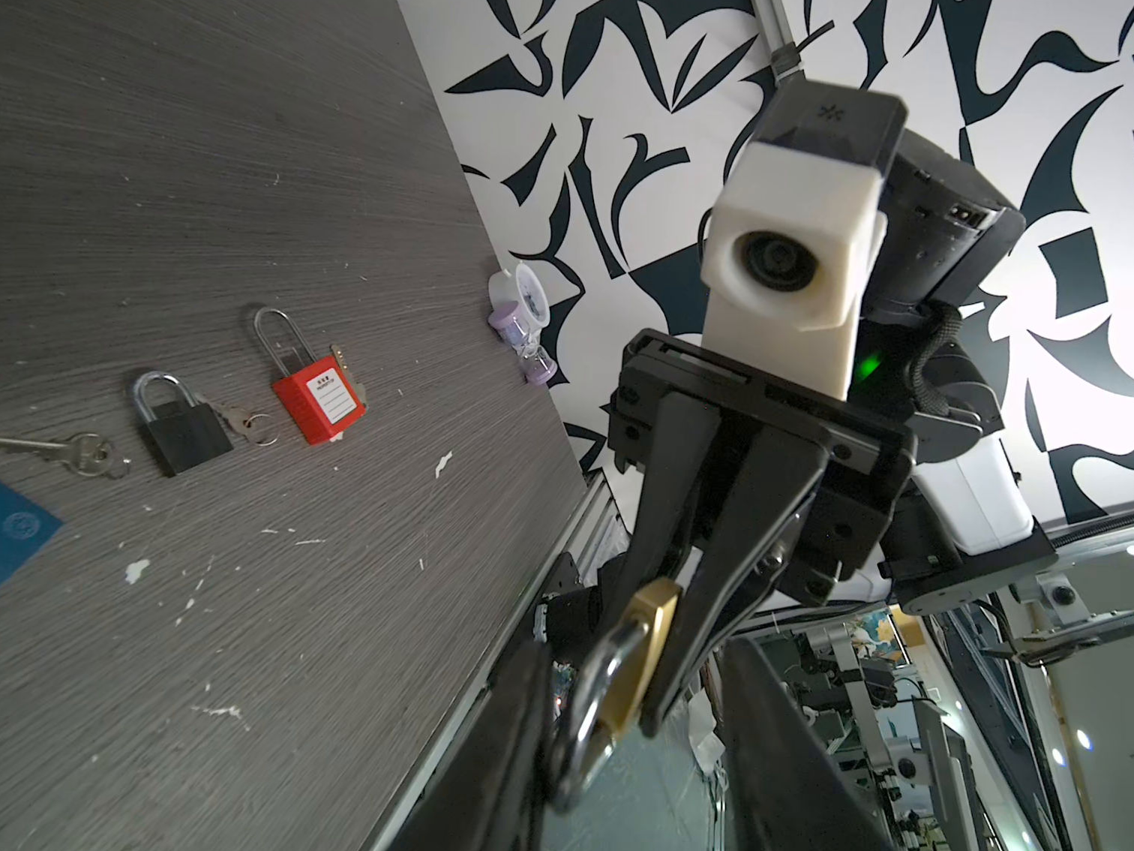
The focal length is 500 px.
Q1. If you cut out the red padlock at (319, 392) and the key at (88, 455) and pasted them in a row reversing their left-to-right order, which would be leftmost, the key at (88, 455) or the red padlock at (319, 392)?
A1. The red padlock.

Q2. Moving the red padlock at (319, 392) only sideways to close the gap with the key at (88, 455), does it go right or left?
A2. Left.

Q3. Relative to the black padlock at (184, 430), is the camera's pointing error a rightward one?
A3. Yes.

